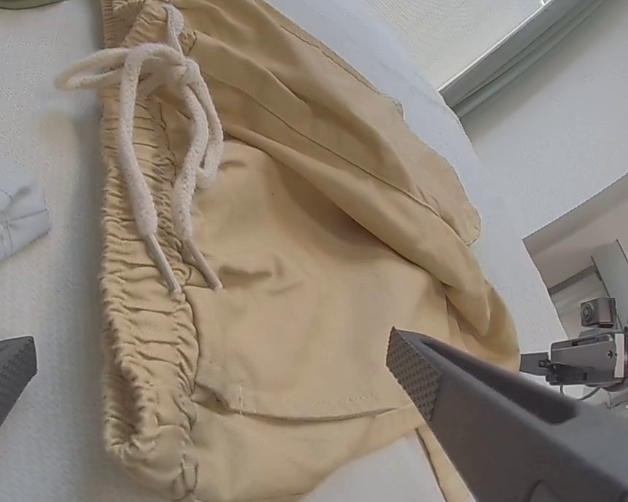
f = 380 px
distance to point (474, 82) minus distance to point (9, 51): 1.7 m
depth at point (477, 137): 2.0 m
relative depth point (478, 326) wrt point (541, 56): -1.3 m
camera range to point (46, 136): 0.1 m
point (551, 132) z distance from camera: 1.8 m
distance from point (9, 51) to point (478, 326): 0.4 m
